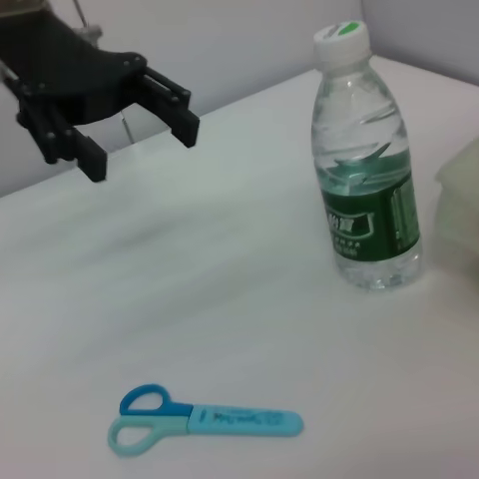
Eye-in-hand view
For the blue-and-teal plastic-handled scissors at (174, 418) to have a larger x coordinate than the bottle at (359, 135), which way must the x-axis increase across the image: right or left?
left
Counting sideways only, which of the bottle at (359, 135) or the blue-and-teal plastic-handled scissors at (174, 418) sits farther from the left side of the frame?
the bottle
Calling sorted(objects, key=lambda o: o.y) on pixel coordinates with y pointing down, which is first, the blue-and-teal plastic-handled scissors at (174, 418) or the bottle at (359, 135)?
the bottle
